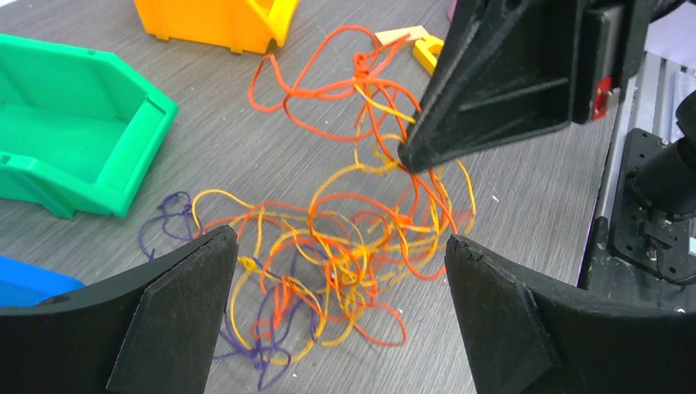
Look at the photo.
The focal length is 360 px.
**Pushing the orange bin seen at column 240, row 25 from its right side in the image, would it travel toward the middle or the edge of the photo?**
The edge

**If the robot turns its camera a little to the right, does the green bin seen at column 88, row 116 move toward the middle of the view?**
No

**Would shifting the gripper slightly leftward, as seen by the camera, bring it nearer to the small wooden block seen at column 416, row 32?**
No

